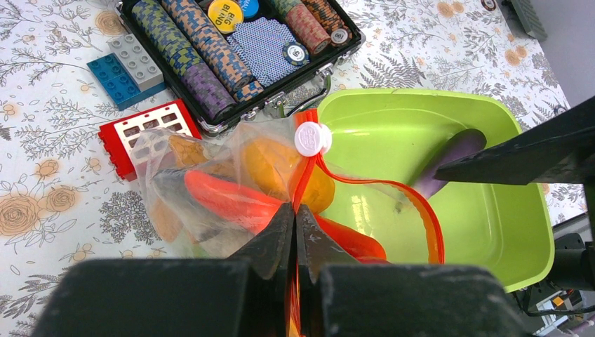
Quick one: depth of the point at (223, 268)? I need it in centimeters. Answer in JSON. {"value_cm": 3.4}
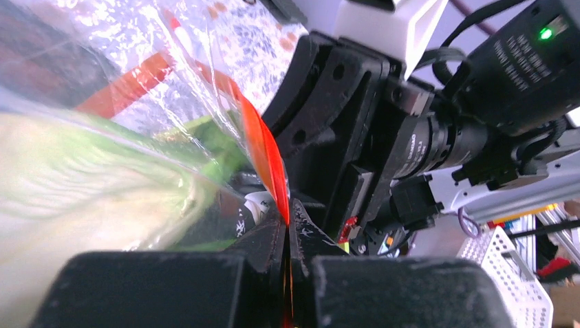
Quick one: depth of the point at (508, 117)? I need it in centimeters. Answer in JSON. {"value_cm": 15.7}
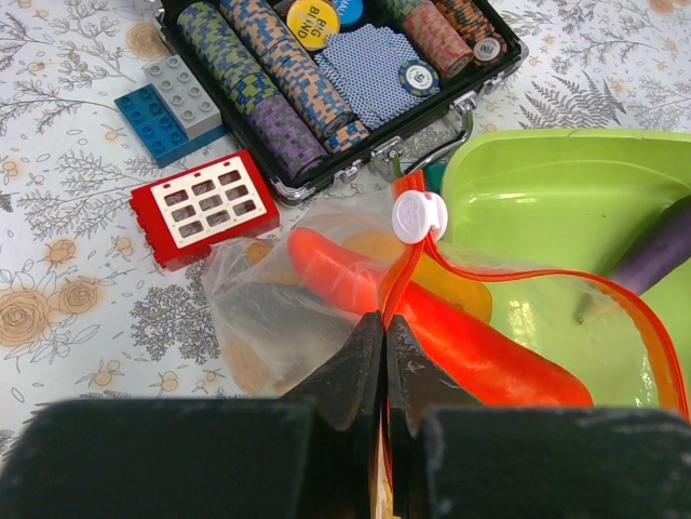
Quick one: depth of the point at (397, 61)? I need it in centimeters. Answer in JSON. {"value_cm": 44.6}
